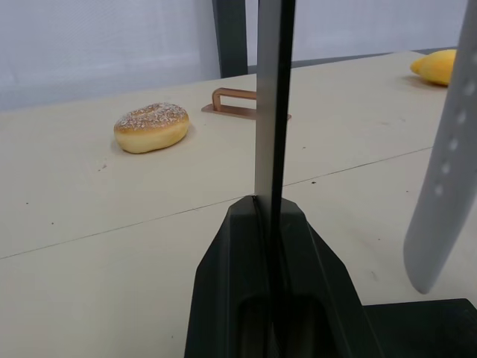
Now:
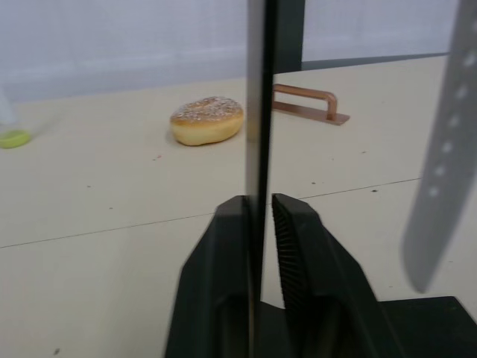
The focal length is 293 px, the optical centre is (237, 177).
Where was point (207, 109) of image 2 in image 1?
[151, 115]
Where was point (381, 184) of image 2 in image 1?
[320, 176]
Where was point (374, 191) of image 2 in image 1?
[313, 182]
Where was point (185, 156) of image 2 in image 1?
[131, 164]
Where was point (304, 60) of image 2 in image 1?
[249, 64]
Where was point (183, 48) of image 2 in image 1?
[127, 56]
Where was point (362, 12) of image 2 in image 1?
[300, 18]
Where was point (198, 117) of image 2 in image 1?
[142, 124]
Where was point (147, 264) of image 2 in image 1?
[93, 275]
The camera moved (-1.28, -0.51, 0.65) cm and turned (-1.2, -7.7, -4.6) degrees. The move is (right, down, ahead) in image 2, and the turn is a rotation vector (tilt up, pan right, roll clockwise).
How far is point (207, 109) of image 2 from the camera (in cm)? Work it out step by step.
Same point in image 1: (151, 115)
Lens distortion: small
With the camera's turn undone = (151, 115) rotated by (1.2, 7.7, 4.6) degrees = (197, 105)
Disparity in x = 197 − 207 = -10 px
Pixels from centre = 197 − 237 = -40 px
Depth = (focal length × move right − pixels from centre × move ahead) ÷ disparity = (293 × (-1.28) − (-40) × 0.65) ÷ (-10) = (-375.04 − (-26)) ÷ (-10) = -349.04 ÷ (-10) = 34.9 cm
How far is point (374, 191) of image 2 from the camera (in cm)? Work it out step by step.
Same point in image 1: (313, 182)
Lens distortion: small
With the camera's turn undone = (313, 182) rotated by (1.2, 7.7, 4.6) degrees = (356, 184)
Disparity in x = 356 − 374 = -18 px
Pixels from centre = 356 − 237 = 119 px
Depth = (focal length × move right − pixels from centre × move ahead) ÷ disparity = (293 × (-1.28) − 119 × 0.65) ÷ (-18) = (-375.04 − 77.35) ÷ (-18) = -452.39 ÷ (-18) = 25.1 cm
